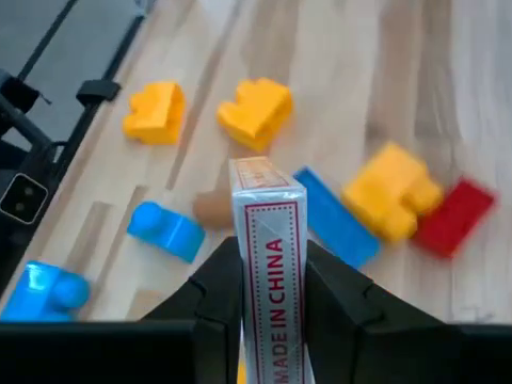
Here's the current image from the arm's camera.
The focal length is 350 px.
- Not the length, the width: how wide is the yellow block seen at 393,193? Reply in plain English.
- About 6.8 centimeters.
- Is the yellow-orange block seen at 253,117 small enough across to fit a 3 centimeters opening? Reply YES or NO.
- NO
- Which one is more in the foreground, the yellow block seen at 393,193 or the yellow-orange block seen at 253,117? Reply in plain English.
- It looks like the yellow block is nearer.
